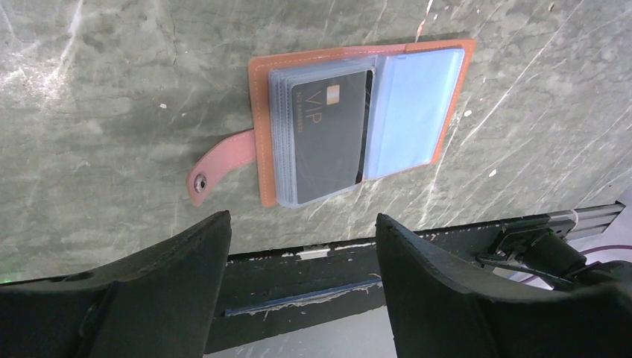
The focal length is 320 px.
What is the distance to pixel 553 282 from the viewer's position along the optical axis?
43.9 cm

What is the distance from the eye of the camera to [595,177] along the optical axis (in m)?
0.48

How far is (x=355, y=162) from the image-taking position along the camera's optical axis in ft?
0.74

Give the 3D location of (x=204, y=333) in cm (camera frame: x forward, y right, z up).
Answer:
(11.6, -4.0, -5.5)

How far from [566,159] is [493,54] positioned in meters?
0.25

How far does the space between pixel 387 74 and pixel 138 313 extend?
7.29 inches

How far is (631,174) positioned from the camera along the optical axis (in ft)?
1.75

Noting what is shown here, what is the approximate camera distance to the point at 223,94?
0.586 ft

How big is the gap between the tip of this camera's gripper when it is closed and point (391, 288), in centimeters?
5.1

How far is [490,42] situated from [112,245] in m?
0.30

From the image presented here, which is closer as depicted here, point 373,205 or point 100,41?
point 100,41

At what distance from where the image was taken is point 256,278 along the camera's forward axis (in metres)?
0.28

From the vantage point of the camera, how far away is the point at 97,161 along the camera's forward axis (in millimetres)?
170

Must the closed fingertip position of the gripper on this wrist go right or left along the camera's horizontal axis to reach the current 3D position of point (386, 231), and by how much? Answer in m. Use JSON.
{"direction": "right", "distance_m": 0.034}

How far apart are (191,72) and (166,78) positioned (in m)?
0.01

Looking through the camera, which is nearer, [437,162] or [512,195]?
[437,162]

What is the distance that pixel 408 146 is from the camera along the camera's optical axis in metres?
0.25

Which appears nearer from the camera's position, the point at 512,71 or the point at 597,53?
the point at 512,71

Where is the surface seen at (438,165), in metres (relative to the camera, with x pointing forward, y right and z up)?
(0.297, 0.114, 0.014)

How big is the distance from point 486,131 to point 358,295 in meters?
0.22

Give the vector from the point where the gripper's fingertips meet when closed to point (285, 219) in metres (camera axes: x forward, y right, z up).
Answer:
(0.104, -0.018, -0.013)

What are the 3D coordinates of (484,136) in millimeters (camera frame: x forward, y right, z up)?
(302, 160, 42)

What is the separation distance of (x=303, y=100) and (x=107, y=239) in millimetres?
149

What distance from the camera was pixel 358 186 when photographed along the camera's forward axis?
268mm

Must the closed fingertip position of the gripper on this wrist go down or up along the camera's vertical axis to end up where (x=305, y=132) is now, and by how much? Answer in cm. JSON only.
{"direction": "up", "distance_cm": 4.6}

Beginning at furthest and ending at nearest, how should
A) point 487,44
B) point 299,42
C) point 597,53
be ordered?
point 597,53 > point 487,44 > point 299,42

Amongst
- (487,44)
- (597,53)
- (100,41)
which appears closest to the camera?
(100,41)
